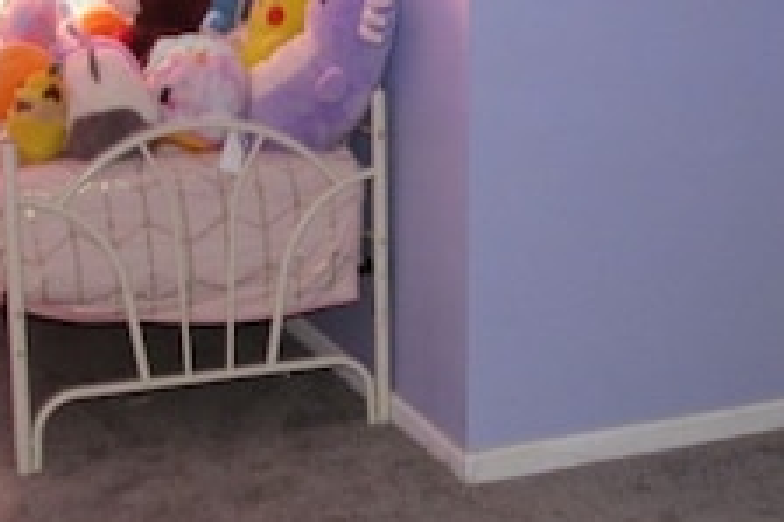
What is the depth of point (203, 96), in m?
3.828
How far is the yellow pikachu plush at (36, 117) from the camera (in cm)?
384.8
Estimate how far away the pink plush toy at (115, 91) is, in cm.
385.5
